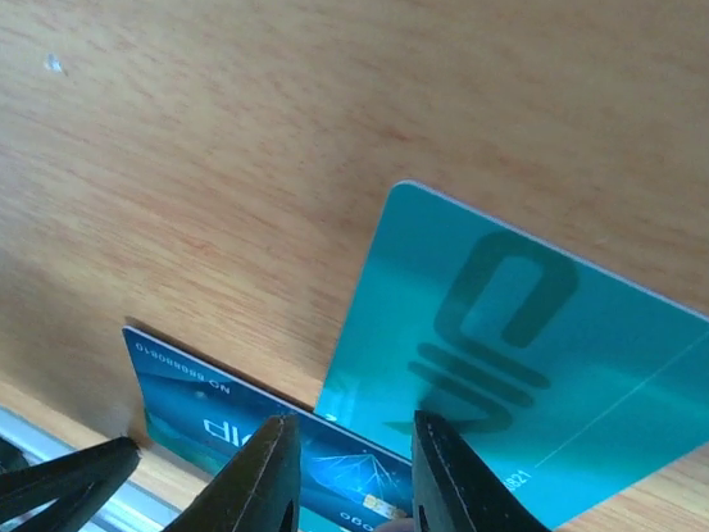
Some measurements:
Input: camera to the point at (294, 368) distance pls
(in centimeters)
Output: 10.4 cm
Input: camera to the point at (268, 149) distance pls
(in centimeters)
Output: 7.0 cm
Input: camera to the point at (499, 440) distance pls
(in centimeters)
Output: 9.0 cm
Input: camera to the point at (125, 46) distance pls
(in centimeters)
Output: 6.9 cm
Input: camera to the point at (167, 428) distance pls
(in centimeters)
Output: 15.9 cm
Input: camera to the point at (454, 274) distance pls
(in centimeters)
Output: 7.0 cm
